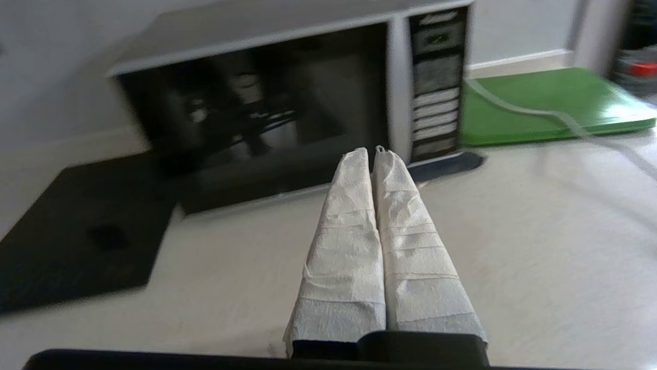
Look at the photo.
Estimate how far from the lens the button panel at 435,85 is. [mm]
526 mm
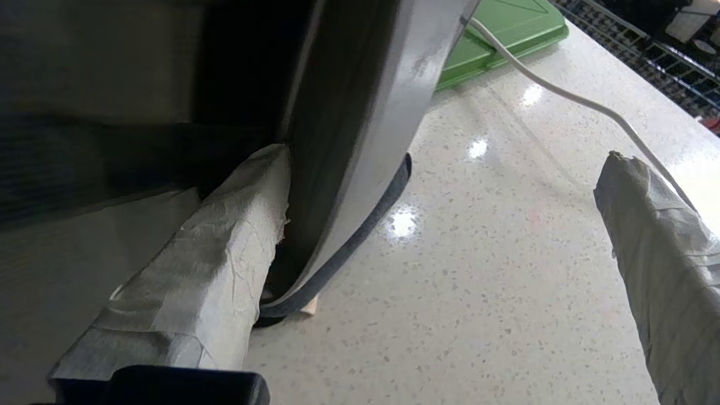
Estimate how far from the lens the green board at 511,22 is. [mm]
495 mm
